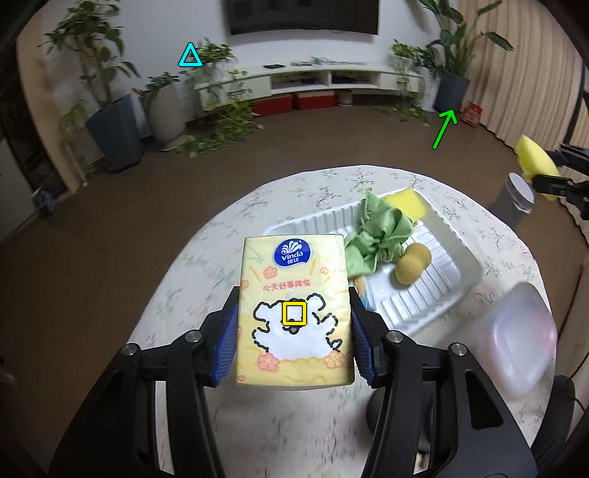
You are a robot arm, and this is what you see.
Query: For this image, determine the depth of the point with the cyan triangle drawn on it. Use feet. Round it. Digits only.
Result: 3
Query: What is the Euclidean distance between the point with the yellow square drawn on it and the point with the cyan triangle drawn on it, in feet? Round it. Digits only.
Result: 6
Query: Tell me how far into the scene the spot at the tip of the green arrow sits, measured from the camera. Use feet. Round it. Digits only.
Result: 6
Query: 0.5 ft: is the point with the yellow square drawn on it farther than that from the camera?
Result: no
